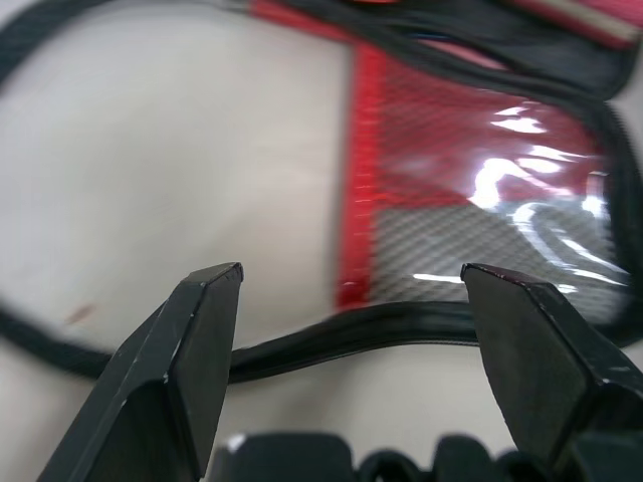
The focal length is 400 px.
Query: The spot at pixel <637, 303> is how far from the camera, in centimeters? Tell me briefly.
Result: The spot at pixel <637, 303> appears at a camera distance of 14.3 cm.
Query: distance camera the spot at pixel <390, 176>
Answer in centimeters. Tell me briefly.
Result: In this image, the depth of the spot at pixel <390, 176> is roughly 14.9 cm.
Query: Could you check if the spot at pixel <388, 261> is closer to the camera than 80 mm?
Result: Nope.
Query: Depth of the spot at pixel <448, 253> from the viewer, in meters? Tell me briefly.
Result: In camera coordinates, the spot at pixel <448, 253> has a depth of 0.141 m.
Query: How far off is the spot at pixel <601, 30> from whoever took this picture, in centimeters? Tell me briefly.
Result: Looking through the camera, the spot at pixel <601, 30> is about 17.7 cm away.
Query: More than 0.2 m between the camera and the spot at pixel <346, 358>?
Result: Nope.
